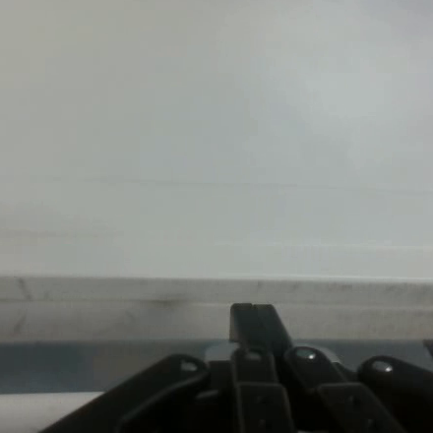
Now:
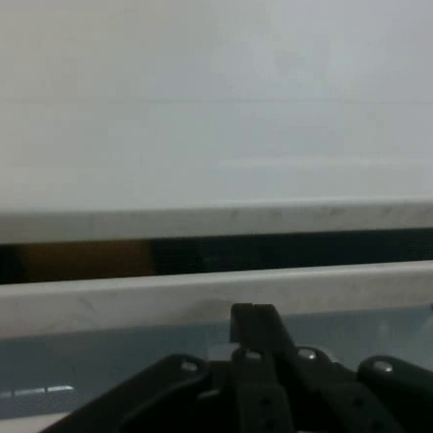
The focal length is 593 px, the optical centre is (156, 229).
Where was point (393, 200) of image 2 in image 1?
[394, 280]
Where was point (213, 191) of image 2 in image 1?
[242, 265]
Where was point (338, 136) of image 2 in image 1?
[351, 221]
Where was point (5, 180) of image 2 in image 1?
[77, 249]
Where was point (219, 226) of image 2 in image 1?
[246, 294]
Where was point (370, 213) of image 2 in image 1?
[374, 289]
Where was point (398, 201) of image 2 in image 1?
[398, 281]
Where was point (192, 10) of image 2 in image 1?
[234, 102]
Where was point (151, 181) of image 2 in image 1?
[191, 254]
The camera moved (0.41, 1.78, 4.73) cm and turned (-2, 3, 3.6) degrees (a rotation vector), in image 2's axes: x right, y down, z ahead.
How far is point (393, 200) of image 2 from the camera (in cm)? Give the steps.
Same point in image 1: (394, 280)
Lens distortion: small
With the camera's turn undone = (394, 280) rotated by (2, -3, -3.6) degrees = (360, 245)
Disparity in y = 245 - 200 = 45 px
Pixels from centre = 245 - 229 = 16 px
Depth = (focal length * move down - pixels from centre * move ahead) / disparity = (593 * 1.78 - 16 * 4.73) / 45 = (1055.54 - 75.68) / 45 = 979.86 / 45 = 21.8 cm
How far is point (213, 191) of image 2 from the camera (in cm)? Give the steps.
Same point in image 1: (242, 265)
Lens distortion: small
With the camera's turn undone = (242, 265) rotated by (2, -3, -3.6) degrees = (212, 240)
Disparity in y = 240 - 191 = 49 px
Pixels from centre = 240 - 229 = 11 px
Depth = (focal length * move down - pixels from centre * move ahead) / disparity = (593 * 1.78 - 11 * 4.73) / 49 = (1055.54 - 52.03) / 49 = 1003.51 / 49 = 20.5 cm
